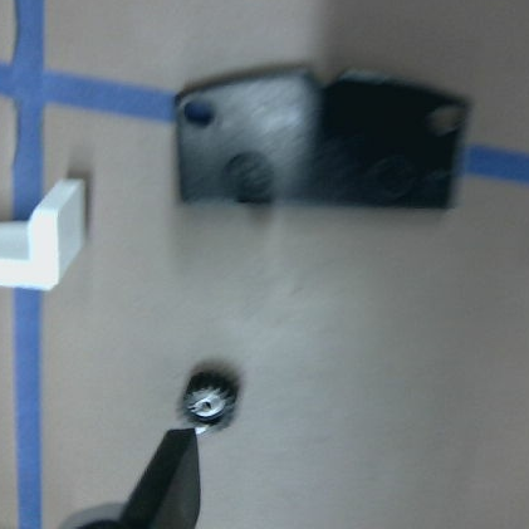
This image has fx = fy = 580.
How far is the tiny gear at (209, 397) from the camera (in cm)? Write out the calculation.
Physical span: about 2.1 cm
Opposite edges: (209, 372), (209, 429)
Apparent span = 429 - 372 = 57 px
Depth = focal length * physical span / apparent span = 580 * 2.1 / 57 = 21.4 cm
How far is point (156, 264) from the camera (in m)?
0.204
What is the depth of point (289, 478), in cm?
24.2
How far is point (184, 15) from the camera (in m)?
0.174
